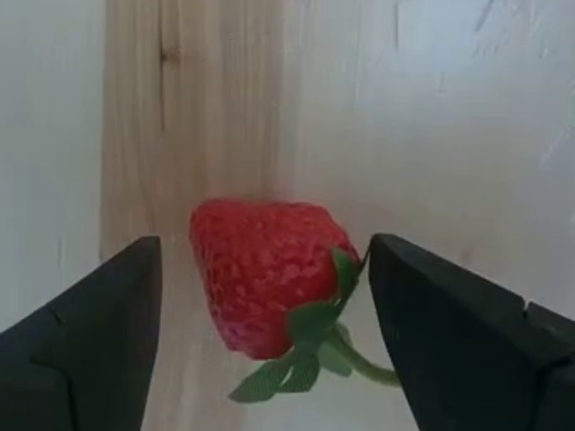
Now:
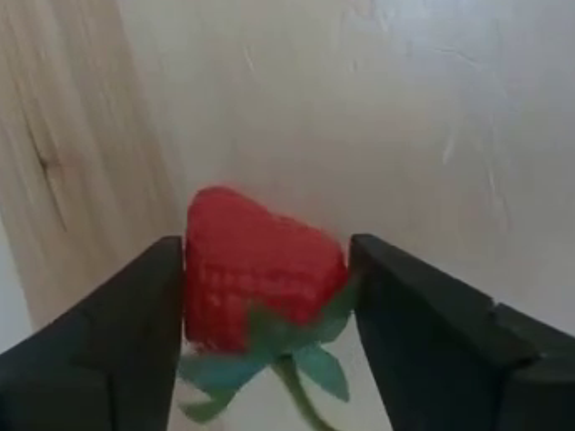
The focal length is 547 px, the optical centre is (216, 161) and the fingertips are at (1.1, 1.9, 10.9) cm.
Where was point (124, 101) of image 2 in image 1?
[262, 20]
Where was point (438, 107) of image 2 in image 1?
[551, 113]
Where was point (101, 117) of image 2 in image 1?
[234, 29]
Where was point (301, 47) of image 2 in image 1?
[446, 21]
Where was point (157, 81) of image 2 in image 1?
[302, 10]
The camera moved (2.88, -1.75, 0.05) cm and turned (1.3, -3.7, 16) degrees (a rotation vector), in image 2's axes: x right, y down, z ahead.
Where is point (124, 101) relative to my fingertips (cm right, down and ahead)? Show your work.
Match in image 1: (262, 20)
Lens distortion: small
With the camera's turn undone = (262, 20) rotated by (-1.3, 3.7, -16) degrees = (258, 20)
Parallax in x = 258 - 124 = 134 px
Pixels from centre = 258 - 216 = 42 px
Depth = (focal length * move right - pixels from centre * move ahead) / parallax = (547 * 2.88 - 42 * 0.05) / 134 = (1575.36 - 2.1) / 134 = 1573.26 / 134 = 11.7 cm
Right of the camera = (x - centre x) * depth / focal length = (124 - 216) * 11.7 / 547 = -2.0 cm
Down from the camera = (y - centre y) * depth / focal length = (101 - 161) * 11.7 / 547 = -1.3 cm
From the fingertips = (right, down, depth) - fingertips = (-2.0, -1.3, 11.7) - (1.1, 1.9, 10.9) = (-3.1, -3.2, 0.8) cm
Would the fingertips close on that exact spot? no
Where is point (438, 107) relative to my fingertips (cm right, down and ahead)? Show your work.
Match in image 1: (551, 113)
Lens distortion: small
With the camera's turn undone = (551, 113) rotated by (-1.3, 3.7, -16) degrees = (574, 25)
Parallax in x = 574 - 438 = 136 px
Pixels from centre = 574 - 216 = 358 px
Depth = (focal length * move right - pixels from centre * move ahead) / parallax = (547 * 2.88 - 358 * 0.05) / 136 = (1575.36 - 17.9) / 136 = 1557.46 / 136 = 11.5 cm
Right of the camera = (x - centre x) * depth / focal length = (438 - 216) * 11.5 / 547 = 4.7 cm
Down from the camera = (y - centre y) * depth / focal length = (107 - 161) * 11.5 / 547 = -1.1 cm
From the fingertips = (right, down, depth) - fingertips = (4.7, -1.1, 11.5) - (1.1, 1.9, 10.9) = (3.6, -3.0, 0.6) cm
Would the fingertips close on that exact spot? no
